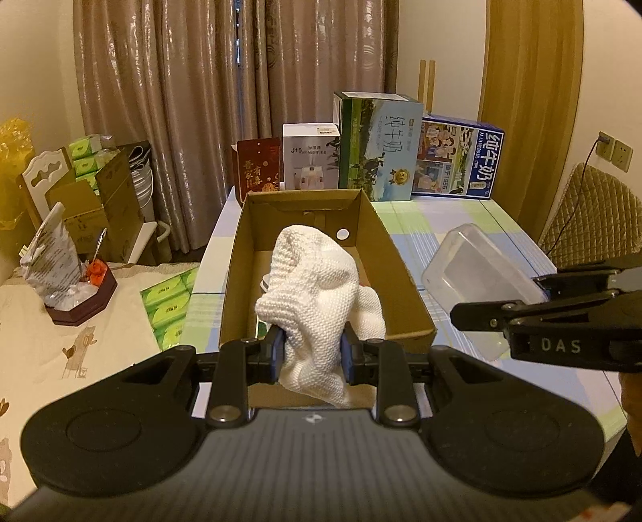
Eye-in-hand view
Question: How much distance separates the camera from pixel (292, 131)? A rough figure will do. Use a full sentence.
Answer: From where the picture was taken, pixel (292, 131) is about 0.67 m away.

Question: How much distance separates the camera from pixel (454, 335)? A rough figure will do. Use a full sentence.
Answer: From where the picture was taken, pixel (454, 335) is about 0.42 m away.

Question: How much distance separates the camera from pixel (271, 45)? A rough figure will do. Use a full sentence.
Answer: From where the picture was taken, pixel (271, 45) is about 1.23 m away.

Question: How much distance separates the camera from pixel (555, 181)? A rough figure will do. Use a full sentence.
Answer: From where the picture was taken, pixel (555, 181) is about 0.90 m away.

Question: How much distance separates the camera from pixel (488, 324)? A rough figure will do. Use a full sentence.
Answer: From where the picture was taken, pixel (488, 324) is about 0.14 m away.

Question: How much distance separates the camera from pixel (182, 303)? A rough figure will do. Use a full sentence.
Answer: From where the picture was taken, pixel (182, 303) is about 0.70 m away.

